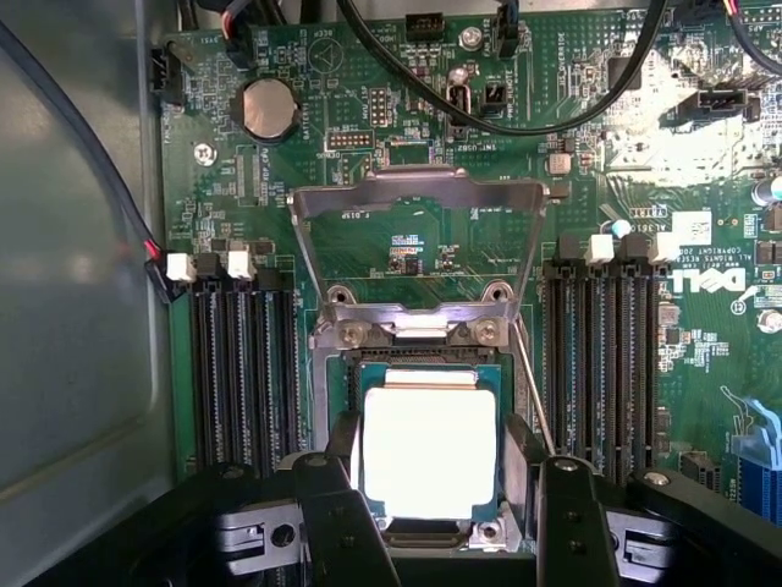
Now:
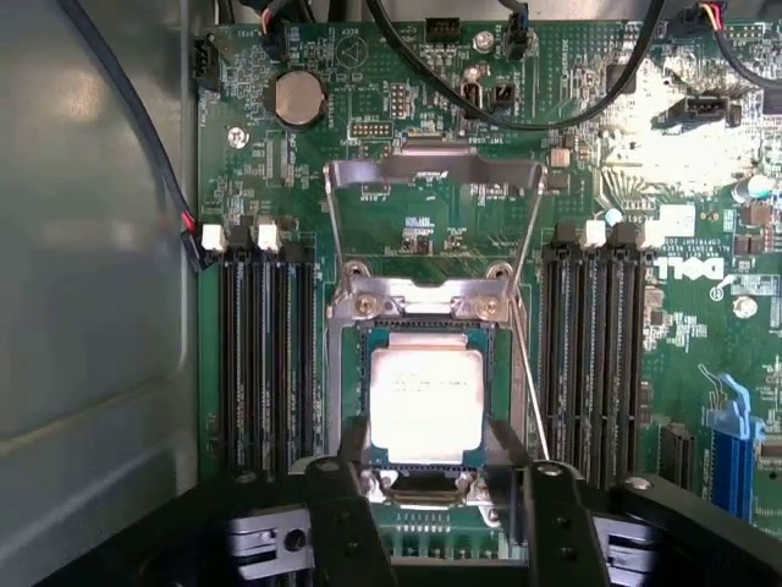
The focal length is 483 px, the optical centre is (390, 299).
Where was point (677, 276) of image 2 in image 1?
[694, 290]
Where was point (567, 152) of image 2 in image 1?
[567, 157]
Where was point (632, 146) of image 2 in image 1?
[639, 147]
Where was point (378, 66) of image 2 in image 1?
[355, 70]
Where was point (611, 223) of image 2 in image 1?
[619, 235]
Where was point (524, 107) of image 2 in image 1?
[518, 108]
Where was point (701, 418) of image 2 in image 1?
[726, 445]
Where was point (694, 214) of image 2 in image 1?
[711, 221]
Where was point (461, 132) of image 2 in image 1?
[449, 139]
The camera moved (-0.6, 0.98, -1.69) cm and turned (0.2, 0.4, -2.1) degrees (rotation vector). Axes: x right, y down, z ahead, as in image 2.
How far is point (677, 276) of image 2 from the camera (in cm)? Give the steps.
Match in image 1: (694, 290)
Lens distortion: small
Corrected for the turn = (694, 290) rotated by (-0.2, -0.4, 2.1) degrees = (689, 303)
Disparity in y = 303 - 276 = 27 px
Pixels from centre = 303 - 299 = 4 px
Depth = (focal length · move down - pixels from centre · move ahead) / disparity = (483 · 0.98 - 4 · (-1.69)) / 27 = (473.34 - (-6.76)) / 27 = 480.1 / 27 = 17.8 cm
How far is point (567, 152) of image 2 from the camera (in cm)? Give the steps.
Match in image 1: (567, 157)
Lens distortion: small
Corrected for the turn = (567, 157) rotated by (-0.2, -0.4, 2.1) degrees = (568, 166)
Disparity in y = 166 - 152 = 14 px
Pixels from centre = 166 - 299 = -133 px
Depth = (focal length · move down - pixels from centre · move ahead) / disparity = (483 · 0.98 - (-133) · (-1.69)) / 14 = (473.34 - 224.77) / 14 = 248.57 / 14 = 17.8 cm
